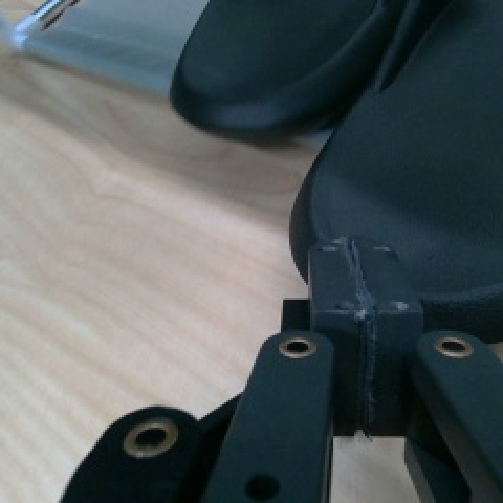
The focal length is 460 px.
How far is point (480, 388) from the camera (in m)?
0.062
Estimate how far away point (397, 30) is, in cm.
16.3
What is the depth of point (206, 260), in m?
0.177
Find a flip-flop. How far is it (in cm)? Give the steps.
Location: (279, 57)
Opposite edges: (177, 70), (374, 70)
Span in the image = 374 - 177 = 197 px
True span ≈ 7.9 cm
Distance = focal length * true span / span in the image = 460 * 7.9 / 197 = 18.4 cm
